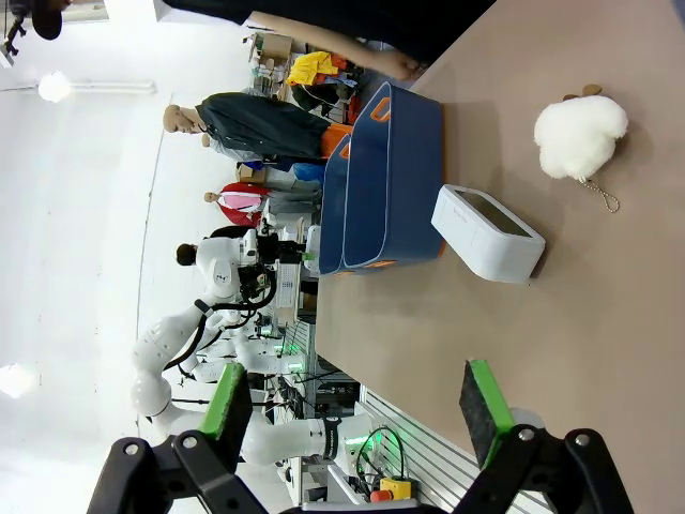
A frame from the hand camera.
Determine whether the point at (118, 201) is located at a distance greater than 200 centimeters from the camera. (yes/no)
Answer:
Yes.
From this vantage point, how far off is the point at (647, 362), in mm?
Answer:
218 millimeters.
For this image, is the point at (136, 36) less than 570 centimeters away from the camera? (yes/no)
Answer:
Yes.
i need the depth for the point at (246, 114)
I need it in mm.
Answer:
The camera is 2096 millimeters from the point at (246, 114).
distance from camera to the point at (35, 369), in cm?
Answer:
That's 349.8 centimeters.
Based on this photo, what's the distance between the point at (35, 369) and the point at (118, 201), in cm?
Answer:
It comes to 232.4 centimeters.
